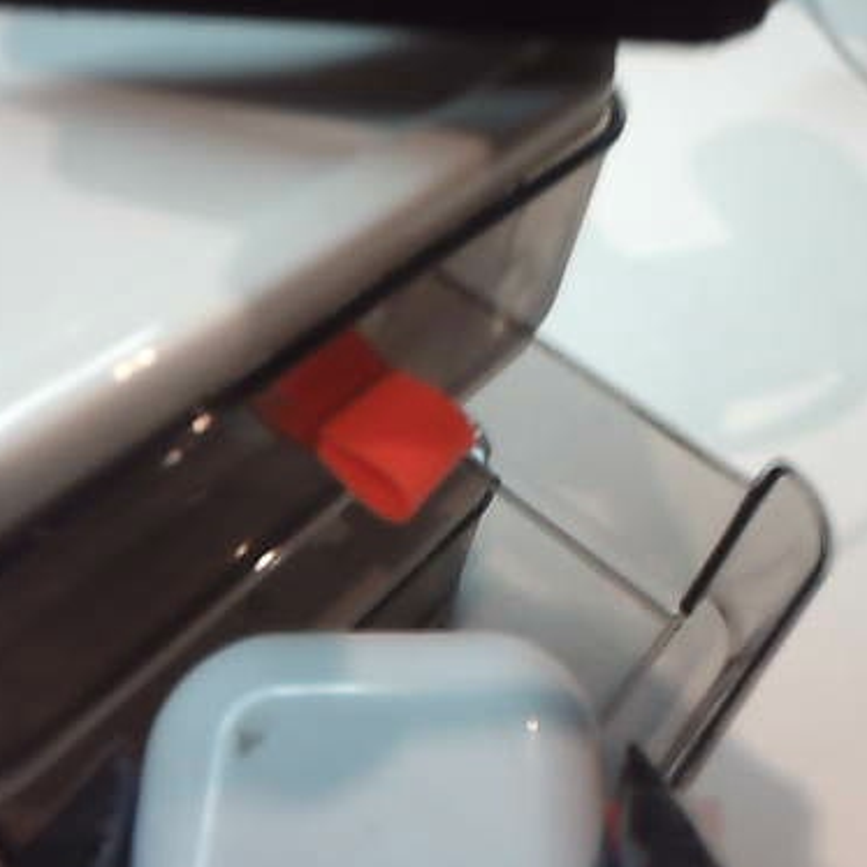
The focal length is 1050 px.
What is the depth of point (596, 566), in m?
0.275
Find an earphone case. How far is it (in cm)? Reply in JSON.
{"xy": [367, 784], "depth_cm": 8.8}
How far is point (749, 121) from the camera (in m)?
0.437
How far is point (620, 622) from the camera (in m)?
0.265
